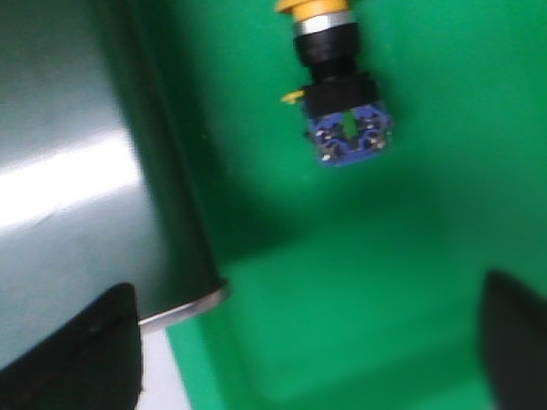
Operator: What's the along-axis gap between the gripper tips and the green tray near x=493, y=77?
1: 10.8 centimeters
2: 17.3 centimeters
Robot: 2
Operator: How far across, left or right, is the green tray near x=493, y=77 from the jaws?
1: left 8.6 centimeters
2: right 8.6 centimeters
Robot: 2
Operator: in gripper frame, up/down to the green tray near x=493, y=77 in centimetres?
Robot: up 1.6 centimeters
